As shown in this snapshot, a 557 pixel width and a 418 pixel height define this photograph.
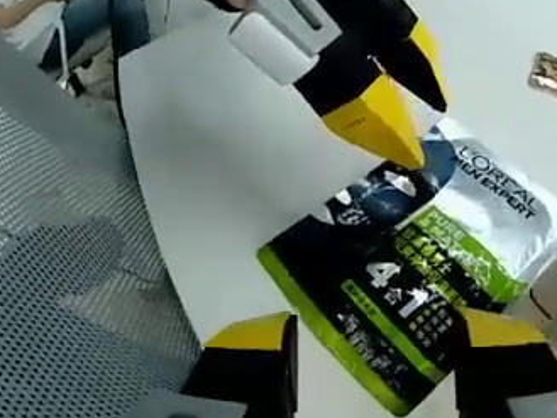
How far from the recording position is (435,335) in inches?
5.94

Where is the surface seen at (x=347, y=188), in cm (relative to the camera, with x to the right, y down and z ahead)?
(4.1, -1.2, 20.7)

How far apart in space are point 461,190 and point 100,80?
164.2 cm

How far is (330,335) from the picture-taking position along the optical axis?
6.50 inches

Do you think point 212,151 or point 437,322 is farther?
point 212,151

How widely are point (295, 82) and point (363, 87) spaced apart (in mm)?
25

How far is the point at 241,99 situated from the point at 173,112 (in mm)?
60

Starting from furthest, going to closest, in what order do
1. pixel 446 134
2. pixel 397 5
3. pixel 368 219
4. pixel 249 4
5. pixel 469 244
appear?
pixel 446 134 → pixel 368 219 → pixel 469 244 → pixel 397 5 → pixel 249 4

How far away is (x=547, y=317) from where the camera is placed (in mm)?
105

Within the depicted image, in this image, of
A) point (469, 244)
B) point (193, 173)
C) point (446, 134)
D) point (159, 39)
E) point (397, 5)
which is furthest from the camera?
point (159, 39)

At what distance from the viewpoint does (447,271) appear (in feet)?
0.54

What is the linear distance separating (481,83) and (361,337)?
0.705 ft

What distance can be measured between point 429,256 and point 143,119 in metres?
0.25

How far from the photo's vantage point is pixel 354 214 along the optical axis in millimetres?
198

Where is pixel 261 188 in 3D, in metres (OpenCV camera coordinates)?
(-0.011, -0.012, 0.222)

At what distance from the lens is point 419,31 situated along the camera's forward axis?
0.15 meters

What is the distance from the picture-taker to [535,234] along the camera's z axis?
0.16 metres

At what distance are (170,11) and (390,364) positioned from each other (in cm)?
164.2

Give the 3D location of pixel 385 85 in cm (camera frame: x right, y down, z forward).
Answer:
(4.0, -4.7, 12.6)

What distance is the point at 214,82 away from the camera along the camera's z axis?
11.53 inches

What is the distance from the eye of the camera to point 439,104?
0.555 feet

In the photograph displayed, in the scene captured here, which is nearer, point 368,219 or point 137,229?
point 368,219

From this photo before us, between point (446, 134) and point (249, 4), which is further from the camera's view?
point (446, 134)
